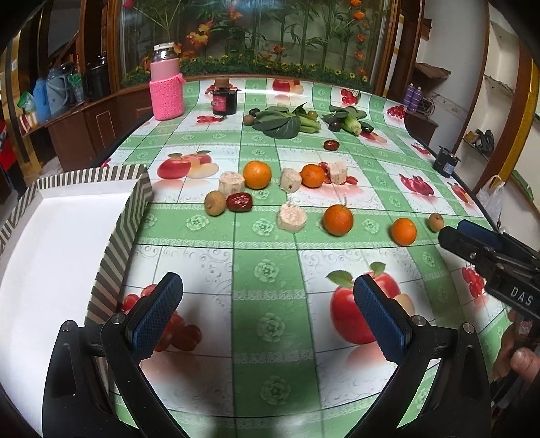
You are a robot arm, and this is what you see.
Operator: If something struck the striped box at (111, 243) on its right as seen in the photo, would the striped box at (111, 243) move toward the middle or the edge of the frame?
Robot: the edge
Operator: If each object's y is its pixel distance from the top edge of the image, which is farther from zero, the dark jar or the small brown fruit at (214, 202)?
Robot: the small brown fruit
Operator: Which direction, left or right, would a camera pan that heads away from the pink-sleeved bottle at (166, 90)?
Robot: right
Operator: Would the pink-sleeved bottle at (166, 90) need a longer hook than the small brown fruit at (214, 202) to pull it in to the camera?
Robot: yes
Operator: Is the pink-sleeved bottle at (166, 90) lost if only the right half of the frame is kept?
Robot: yes
